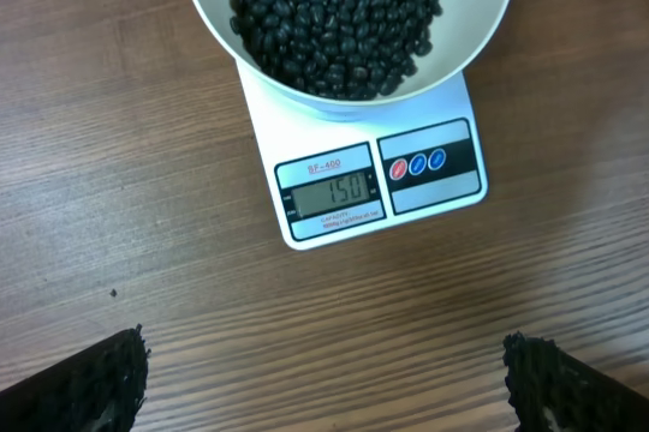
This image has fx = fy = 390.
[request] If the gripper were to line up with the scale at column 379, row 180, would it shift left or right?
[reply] right
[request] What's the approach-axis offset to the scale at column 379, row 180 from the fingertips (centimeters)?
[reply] 19 centimeters
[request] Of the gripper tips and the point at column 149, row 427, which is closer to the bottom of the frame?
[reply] the point at column 149, row 427
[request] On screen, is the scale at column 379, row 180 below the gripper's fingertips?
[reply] no
